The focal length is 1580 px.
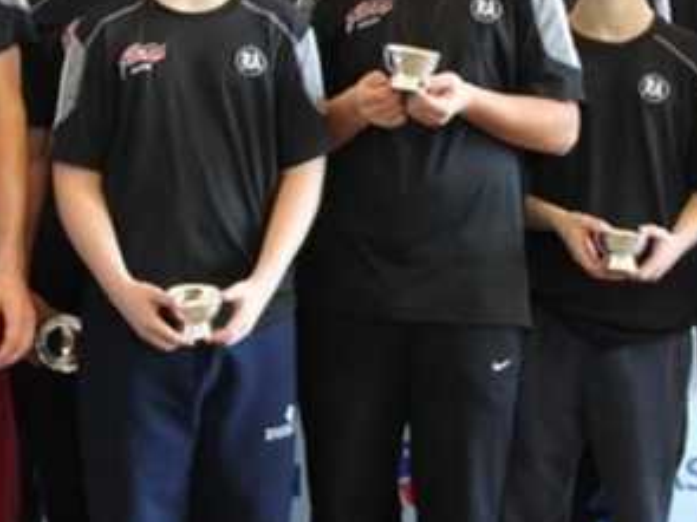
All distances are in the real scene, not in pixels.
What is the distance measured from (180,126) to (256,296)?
321 mm

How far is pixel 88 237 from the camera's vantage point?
271 cm

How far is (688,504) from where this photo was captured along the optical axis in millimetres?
3897

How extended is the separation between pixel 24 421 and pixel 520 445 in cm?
99

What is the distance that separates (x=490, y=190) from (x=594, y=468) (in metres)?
0.77

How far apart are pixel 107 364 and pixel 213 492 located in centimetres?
30

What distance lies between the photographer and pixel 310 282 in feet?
9.60

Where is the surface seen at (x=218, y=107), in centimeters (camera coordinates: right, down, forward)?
(-23, -27, 273)

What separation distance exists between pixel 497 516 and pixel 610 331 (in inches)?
15.6

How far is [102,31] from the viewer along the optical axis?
275 centimetres

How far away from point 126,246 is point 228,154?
0.24 m

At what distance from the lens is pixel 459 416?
2828 mm

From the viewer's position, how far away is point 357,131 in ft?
9.23

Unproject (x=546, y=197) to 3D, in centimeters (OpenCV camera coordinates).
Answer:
(37, -12, 295)

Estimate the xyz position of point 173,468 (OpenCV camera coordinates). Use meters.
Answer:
(-0.31, 0.37, 2.81)

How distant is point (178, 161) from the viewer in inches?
107

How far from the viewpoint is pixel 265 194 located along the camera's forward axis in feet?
9.13

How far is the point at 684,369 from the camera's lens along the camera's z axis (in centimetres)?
298
